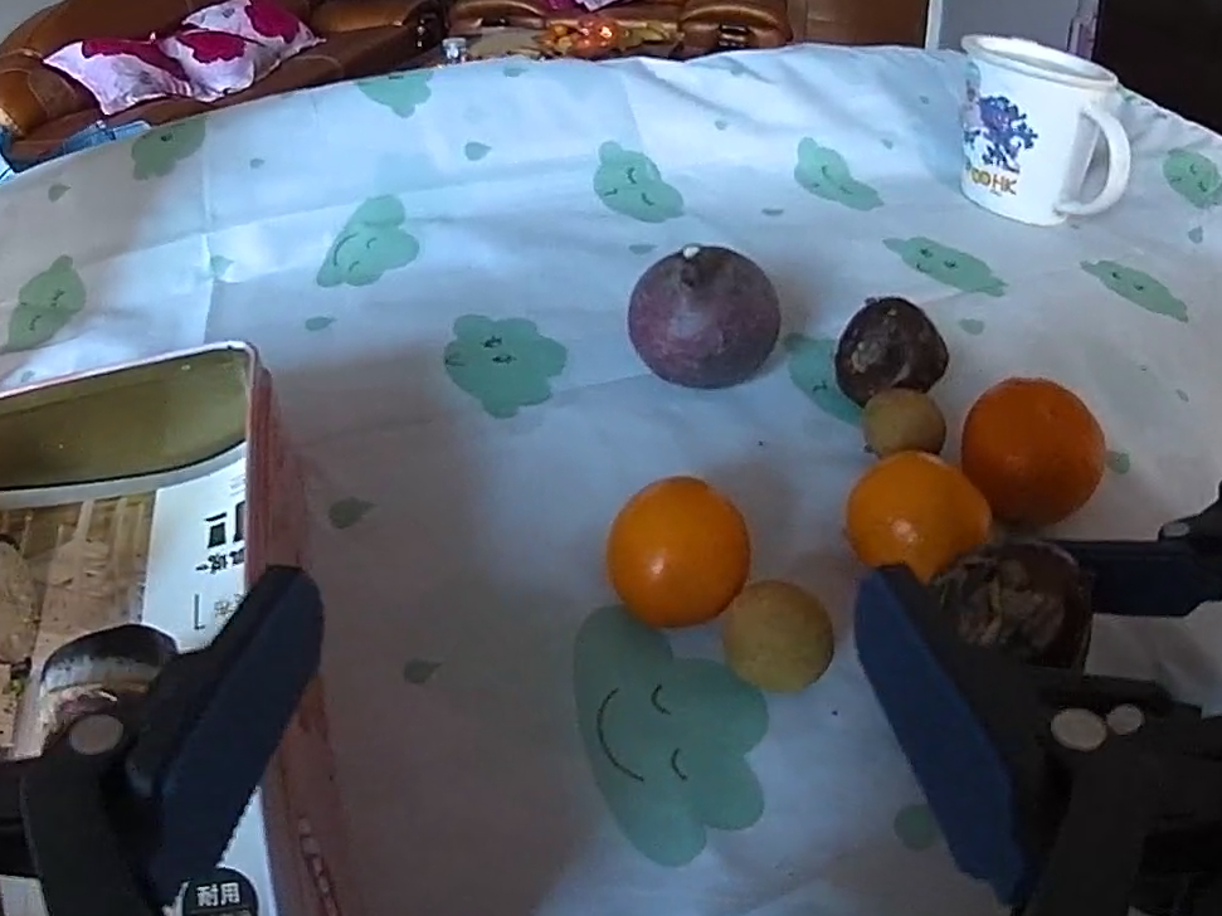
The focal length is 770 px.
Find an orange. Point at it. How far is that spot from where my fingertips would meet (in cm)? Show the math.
Where the fingertips would meet: at (585, 568), depth ≈ 13.1 cm
Orange: at (673, 537), depth ≈ 17.5 cm
Ahead = object depth - fingertip depth = 17.5 - 13.1 = 4.4 cm
Right of the fingertips ≈ 2.1 cm
Down from the fingertips ≈ 0.5 cm
Straight-line distance = √(ahead² + right² + down²) = √(4.4² + 2.1² + 0.5²) = 4.9 cm
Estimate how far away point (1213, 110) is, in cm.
111.6
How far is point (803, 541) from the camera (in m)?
0.21
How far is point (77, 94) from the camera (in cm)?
189.3
